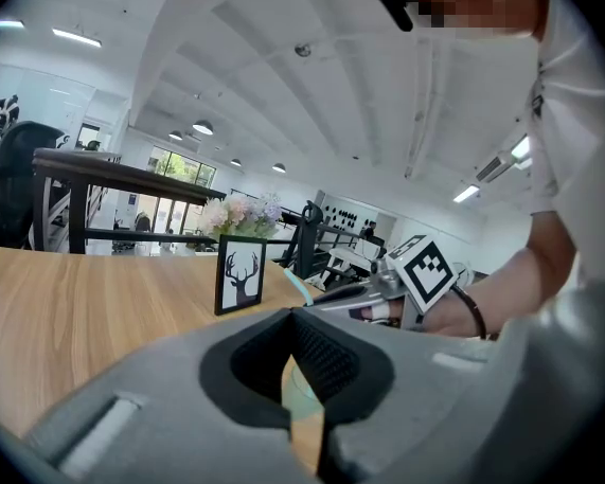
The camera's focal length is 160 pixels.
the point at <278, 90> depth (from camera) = 2.7 meters
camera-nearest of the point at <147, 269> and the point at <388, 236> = the point at <147, 269>
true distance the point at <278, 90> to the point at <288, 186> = 3.6 meters
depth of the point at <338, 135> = 3.9 meters
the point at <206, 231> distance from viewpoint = 0.3 meters
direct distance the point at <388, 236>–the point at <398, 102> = 4.1 meters
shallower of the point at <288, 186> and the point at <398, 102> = the point at <398, 102>
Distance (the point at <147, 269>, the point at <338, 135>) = 5.0 meters
